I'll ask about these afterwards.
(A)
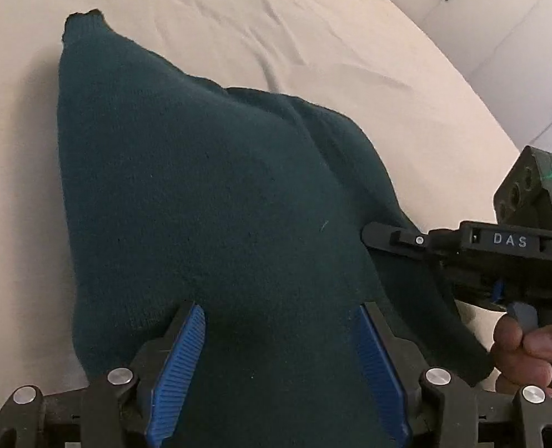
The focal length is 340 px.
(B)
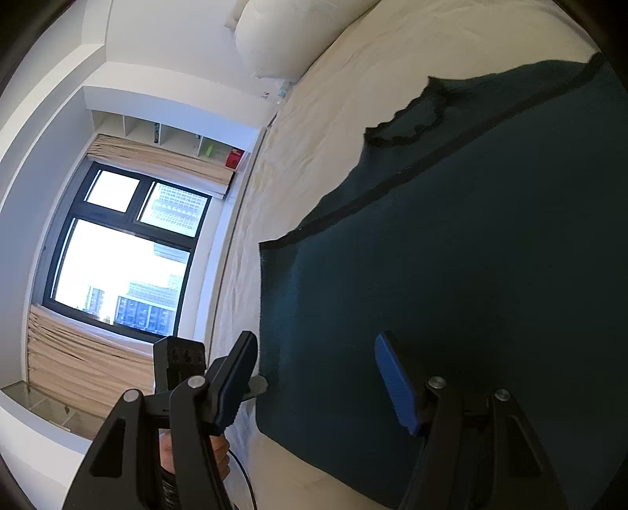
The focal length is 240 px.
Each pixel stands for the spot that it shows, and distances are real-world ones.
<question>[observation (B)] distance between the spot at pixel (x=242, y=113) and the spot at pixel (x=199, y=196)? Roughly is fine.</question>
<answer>4 ft</answer>
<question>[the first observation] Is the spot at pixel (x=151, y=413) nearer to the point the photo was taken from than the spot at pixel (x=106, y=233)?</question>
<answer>yep</answer>
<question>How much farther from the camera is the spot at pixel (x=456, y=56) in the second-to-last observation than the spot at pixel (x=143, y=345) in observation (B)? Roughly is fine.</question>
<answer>1 ft</answer>
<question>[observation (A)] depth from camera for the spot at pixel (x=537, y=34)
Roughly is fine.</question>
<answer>5 ft</answer>
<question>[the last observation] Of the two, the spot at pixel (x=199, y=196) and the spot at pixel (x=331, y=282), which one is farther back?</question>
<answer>the spot at pixel (x=199, y=196)</answer>
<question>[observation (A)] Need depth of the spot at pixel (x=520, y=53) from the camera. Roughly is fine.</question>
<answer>5 ft</answer>
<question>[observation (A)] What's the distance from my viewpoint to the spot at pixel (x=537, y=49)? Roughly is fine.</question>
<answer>5 ft</answer>
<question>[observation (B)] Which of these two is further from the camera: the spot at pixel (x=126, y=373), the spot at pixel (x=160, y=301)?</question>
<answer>the spot at pixel (x=160, y=301)</answer>
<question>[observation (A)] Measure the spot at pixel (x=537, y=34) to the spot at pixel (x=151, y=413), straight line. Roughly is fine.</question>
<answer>8 ft</answer>
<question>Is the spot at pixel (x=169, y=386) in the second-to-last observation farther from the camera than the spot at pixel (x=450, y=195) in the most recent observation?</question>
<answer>nope</answer>
